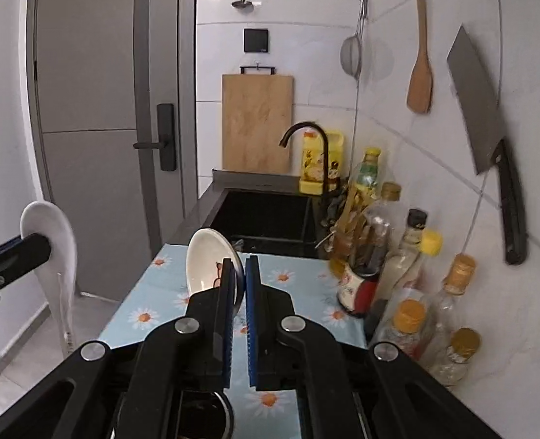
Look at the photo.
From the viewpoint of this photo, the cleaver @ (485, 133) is 27.2 centimetres away.
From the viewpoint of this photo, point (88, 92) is 105.0 centimetres away.
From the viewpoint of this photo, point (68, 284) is 15.3 centimetres away.
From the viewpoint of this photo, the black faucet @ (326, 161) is 94.9 centimetres away.
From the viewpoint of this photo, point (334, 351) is 7.2 centimetres away.
